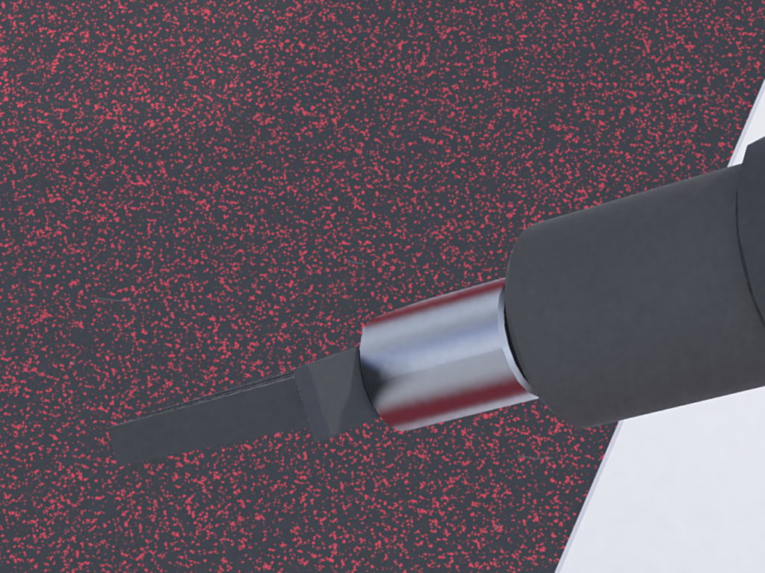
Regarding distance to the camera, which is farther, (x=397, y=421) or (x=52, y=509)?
(x=52, y=509)

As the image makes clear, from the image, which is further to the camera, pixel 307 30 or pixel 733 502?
pixel 307 30

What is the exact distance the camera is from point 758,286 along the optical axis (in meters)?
0.569

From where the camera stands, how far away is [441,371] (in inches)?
24.52

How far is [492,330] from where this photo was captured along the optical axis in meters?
0.614

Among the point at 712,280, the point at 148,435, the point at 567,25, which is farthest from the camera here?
the point at 567,25

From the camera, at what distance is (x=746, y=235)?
0.571m

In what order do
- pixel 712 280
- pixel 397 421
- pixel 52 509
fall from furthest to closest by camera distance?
pixel 52 509 → pixel 397 421 → pixel 712 280

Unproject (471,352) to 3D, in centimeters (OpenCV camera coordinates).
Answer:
(2.4, 1.8, 61.7)

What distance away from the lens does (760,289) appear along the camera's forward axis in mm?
569

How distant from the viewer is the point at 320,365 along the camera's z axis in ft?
2.038

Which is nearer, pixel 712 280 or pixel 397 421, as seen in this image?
pixel 712 280

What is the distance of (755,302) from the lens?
0.577m

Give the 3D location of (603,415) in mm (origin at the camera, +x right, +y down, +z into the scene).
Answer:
(59, 35, 618)

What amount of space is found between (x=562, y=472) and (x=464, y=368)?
950mm

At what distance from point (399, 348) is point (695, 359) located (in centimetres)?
8.4

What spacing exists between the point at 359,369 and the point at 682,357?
94mm

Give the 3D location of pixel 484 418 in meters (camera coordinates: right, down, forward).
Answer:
(0.070, 0.091, 1.580)

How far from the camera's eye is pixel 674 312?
1.927 ft

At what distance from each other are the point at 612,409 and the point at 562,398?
0.046 ft

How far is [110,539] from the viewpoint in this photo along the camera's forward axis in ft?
5.068

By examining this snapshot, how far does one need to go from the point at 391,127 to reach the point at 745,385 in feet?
3.648

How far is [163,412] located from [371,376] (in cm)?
8.7
